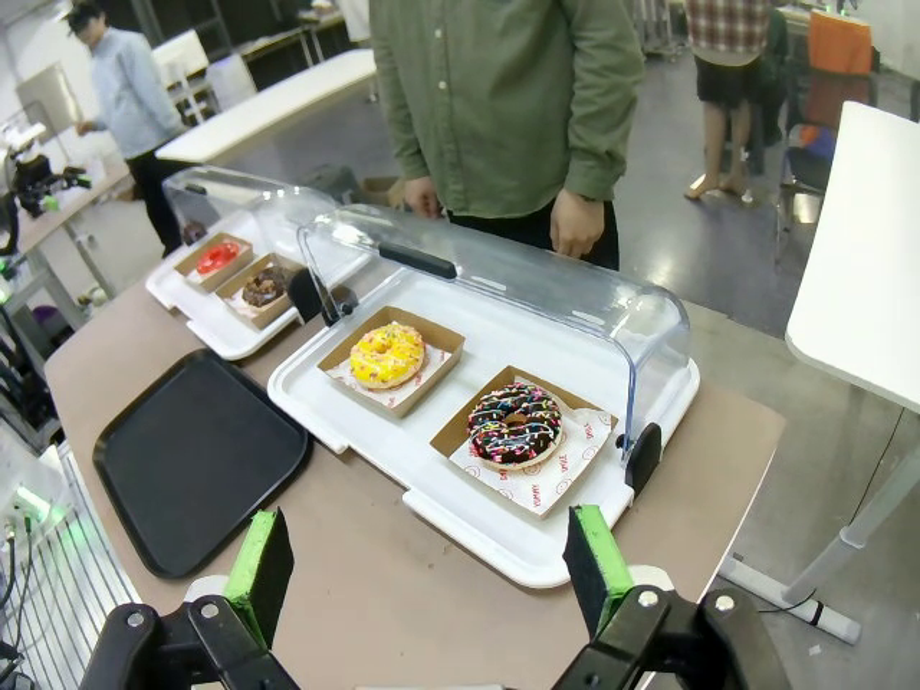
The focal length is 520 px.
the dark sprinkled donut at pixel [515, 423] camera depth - 0.503 m
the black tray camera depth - 0.614 m
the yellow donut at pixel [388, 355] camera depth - 0.611 m
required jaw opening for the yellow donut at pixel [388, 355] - 0.094 m
